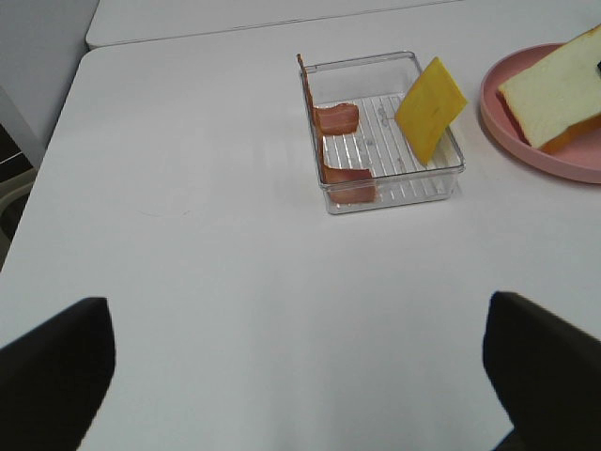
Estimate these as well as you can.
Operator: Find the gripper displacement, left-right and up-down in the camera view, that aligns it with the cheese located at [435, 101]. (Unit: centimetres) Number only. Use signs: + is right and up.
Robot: +14.2, +0.4
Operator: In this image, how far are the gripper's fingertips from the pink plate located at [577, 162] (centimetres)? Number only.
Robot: 44.7
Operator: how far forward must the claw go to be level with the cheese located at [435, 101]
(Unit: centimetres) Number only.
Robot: 37.0
